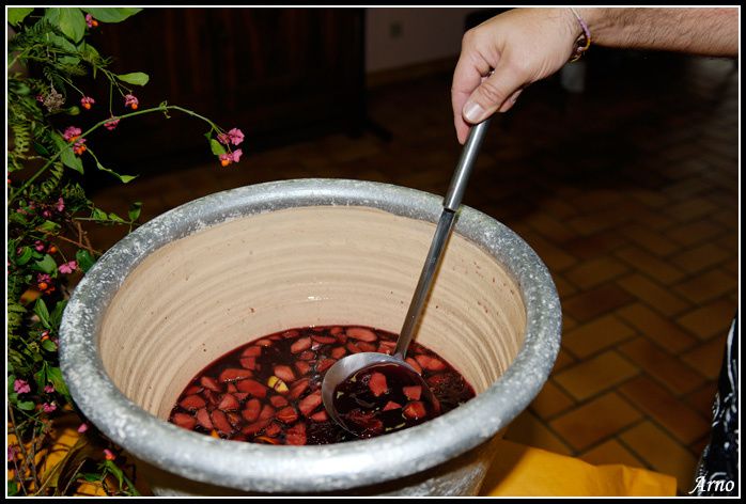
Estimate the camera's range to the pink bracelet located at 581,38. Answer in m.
Depth: 1.276 meters.

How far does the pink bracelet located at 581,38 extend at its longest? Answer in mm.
About 55 millimeters.

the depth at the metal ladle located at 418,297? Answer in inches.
The depth is 46.2 inches.

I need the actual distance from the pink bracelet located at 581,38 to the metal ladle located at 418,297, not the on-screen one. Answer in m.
It comes to 0.361 meters.

